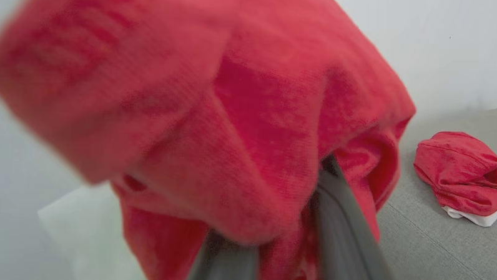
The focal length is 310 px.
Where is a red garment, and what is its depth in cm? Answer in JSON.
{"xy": [461, 167], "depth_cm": 47.7}
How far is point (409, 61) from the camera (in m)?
0.811
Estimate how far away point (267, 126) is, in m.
0.069
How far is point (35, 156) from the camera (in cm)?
41.1
